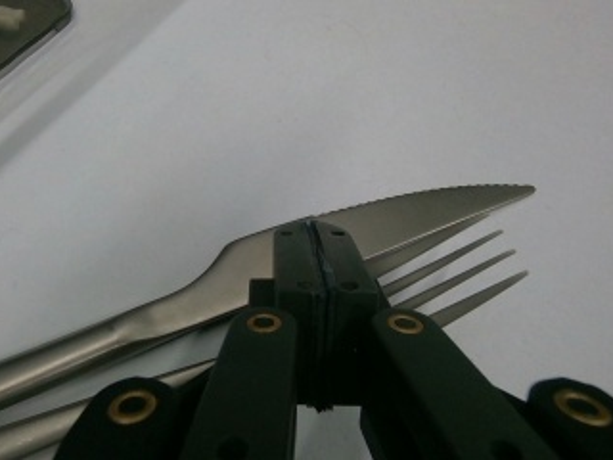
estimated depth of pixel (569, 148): 15 centimetres
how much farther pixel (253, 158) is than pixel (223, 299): 4 centimetres
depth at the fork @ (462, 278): 12 centimetres
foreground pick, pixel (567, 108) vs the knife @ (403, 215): the knife @ (403, 215)
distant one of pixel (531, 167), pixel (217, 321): pixel (531, 167)
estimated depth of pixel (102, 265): 11 centimetres
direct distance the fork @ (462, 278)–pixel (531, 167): 5 centimetres
